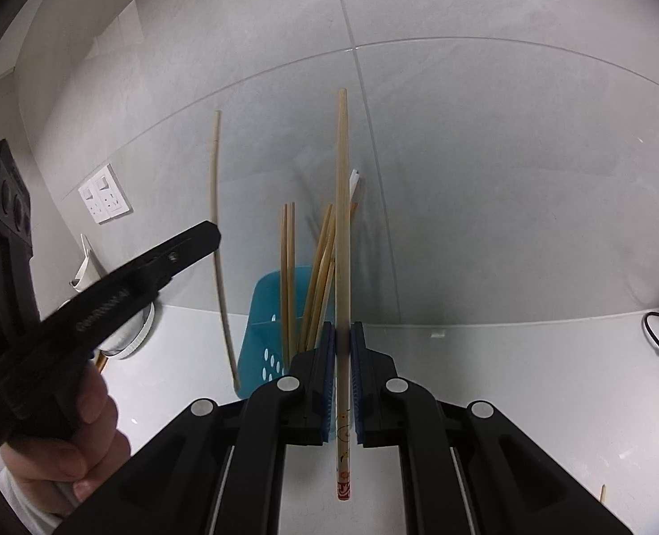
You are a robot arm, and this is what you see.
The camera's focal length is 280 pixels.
The point at x=365, y=282 — depth in meters? Digits only.
0.324

The point at x=300, y=345 — depth in meters? Digits only.
0.251

The point at x=433, y=321 — depth in meters? Digits only.
0.342

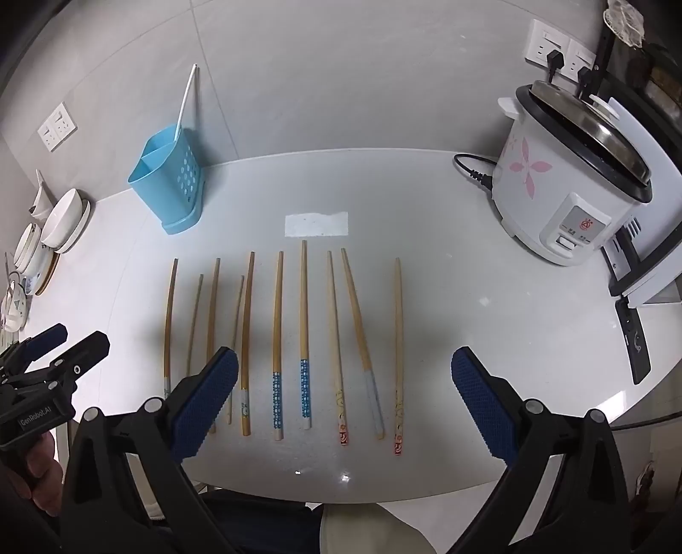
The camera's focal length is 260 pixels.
The point at x=330, y=280 — depth in meters? Digits only.
0.326

The point at x=180, y=162 — depth in meters? Digits only.
0.325

The point at x=464, y=273 — depth in meters? Digits only.
0.326

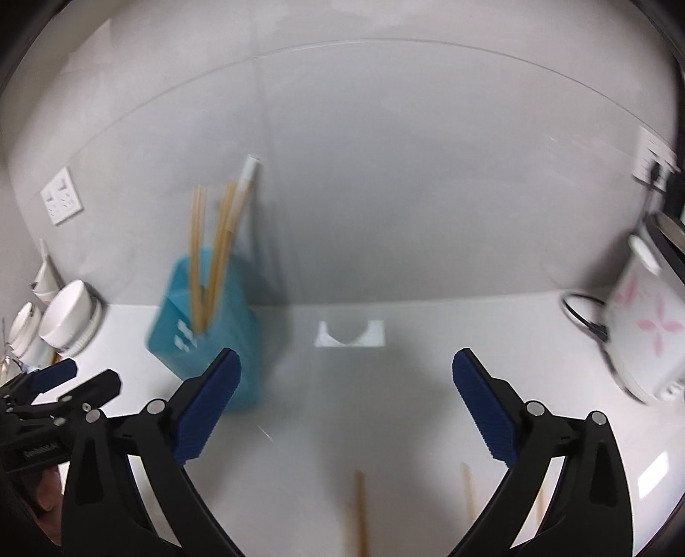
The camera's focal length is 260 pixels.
The point at x=407, y=184 — depth in meters? Digits only.
0.260

The point at x=340, y=168 — depth in meters? Digits only.
0.252

The point at x=238, y=133 — depth in meters? Digits only.
0.223

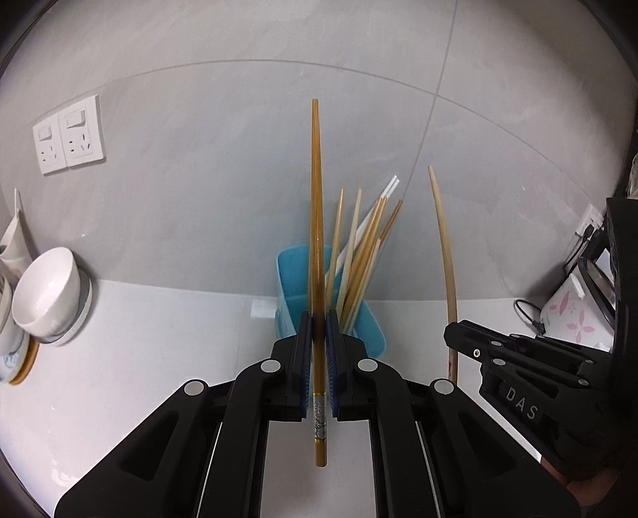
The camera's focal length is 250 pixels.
The point at x=152, y=344 — depth in meters? Digits only.
0.290

The point at x=308, y=52 — depth in meters? Digits only.
0.164

The point at x=316, y=336 — depth in meters? Digits only.
0.117

